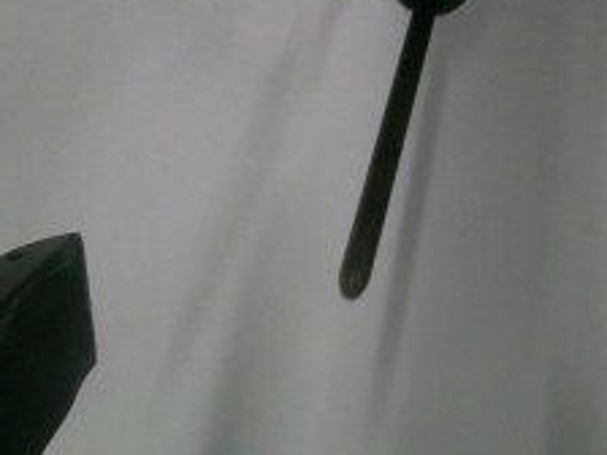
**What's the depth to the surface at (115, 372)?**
approximately 17.0 cm

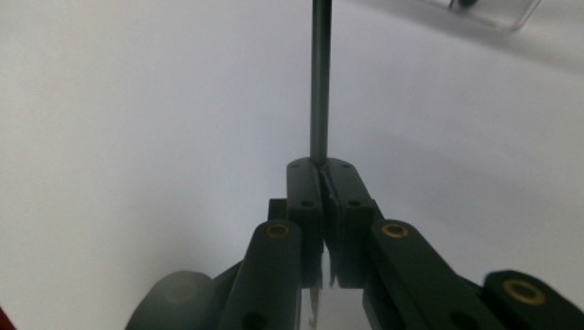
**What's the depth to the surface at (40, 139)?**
approximately 22.6 cm

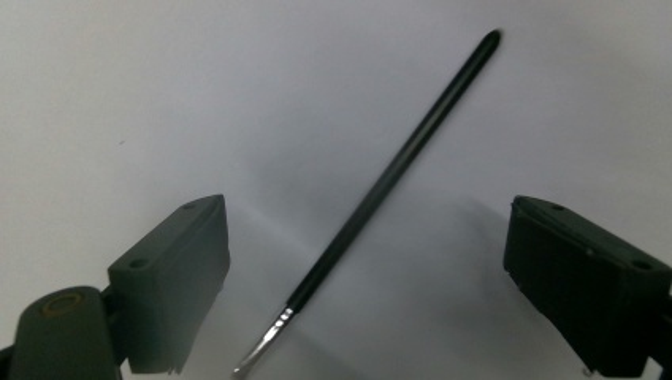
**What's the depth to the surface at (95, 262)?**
approximately 13.3 cm

